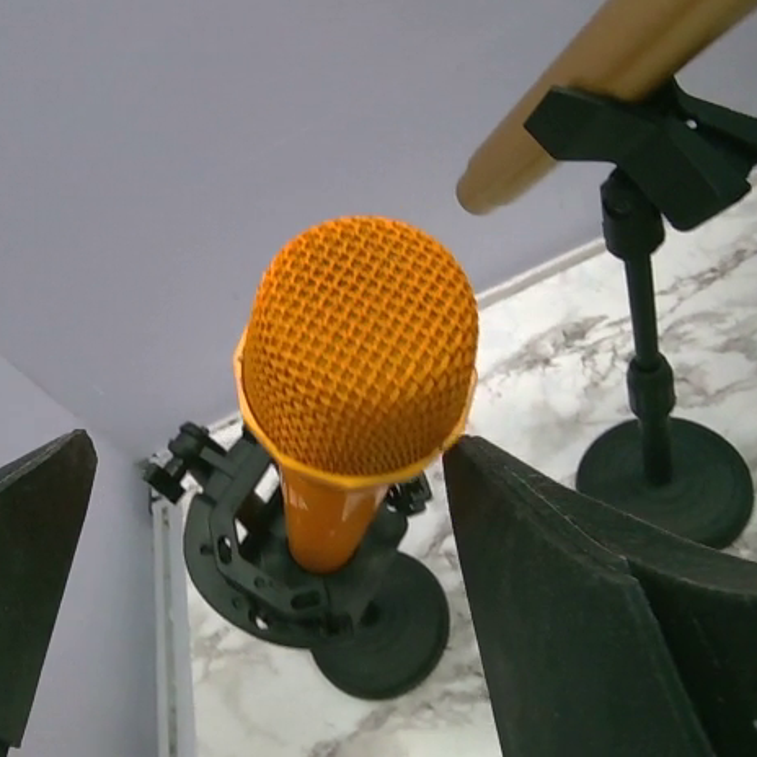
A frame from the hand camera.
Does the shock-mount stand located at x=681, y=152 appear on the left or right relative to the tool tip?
right
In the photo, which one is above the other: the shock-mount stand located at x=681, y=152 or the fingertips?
the shock-mount stand located at x=681, y=152
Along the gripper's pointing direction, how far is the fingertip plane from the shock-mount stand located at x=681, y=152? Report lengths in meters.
0.119 m
